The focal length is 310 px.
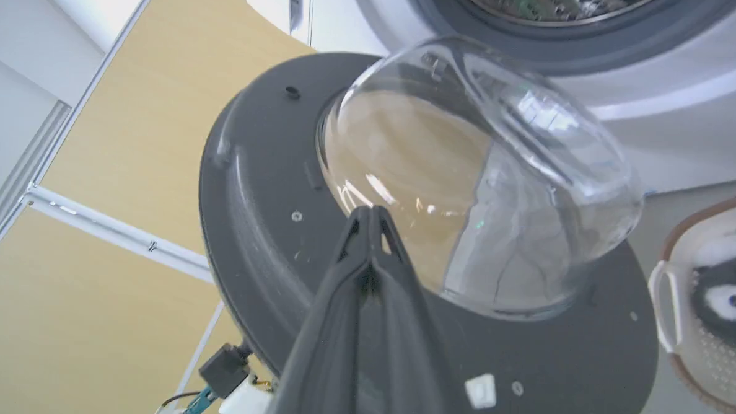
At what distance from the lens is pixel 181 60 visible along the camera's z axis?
39.15 inches

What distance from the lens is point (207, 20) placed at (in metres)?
0.999

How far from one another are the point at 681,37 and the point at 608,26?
0.074 meters

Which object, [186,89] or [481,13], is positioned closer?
[481,13]

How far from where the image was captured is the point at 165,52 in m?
0.988

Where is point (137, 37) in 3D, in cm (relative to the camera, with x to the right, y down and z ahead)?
(-77.8, -57.1, 97.5)

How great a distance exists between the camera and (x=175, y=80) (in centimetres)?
99.7

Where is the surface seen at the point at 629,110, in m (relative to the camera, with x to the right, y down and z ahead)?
(0.368, -0.135, 0.414)

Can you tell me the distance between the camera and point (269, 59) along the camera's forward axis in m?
1.024

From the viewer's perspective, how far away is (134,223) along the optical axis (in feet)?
3.029

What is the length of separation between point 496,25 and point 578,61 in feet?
0.389

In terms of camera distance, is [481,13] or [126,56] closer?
[481,13]

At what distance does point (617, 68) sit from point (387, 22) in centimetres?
31.1

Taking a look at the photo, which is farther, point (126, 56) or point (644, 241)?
point (126, 56)

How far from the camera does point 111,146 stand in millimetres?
923

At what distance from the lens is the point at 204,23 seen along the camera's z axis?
99.8 centimetres

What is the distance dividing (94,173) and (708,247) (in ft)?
4.579
